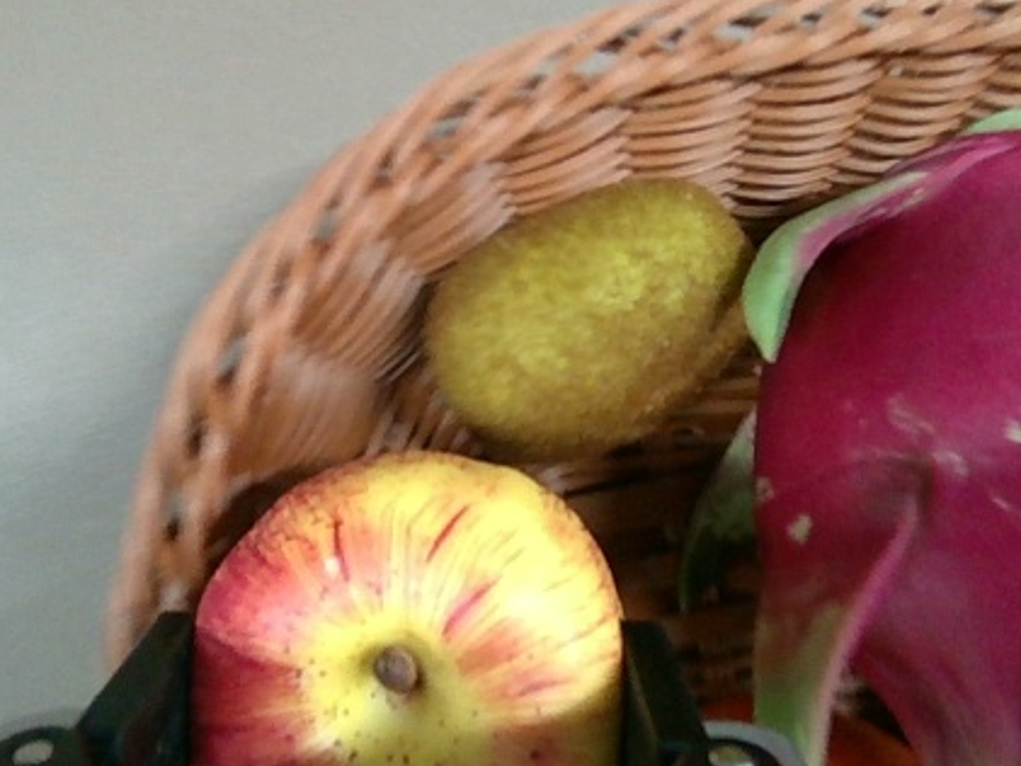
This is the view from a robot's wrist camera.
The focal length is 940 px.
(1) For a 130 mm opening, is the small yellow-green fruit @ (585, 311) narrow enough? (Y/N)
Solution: Y.
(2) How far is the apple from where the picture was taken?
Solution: 131 mm.
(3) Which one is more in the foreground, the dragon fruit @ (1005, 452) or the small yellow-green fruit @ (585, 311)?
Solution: The dragon fruit.
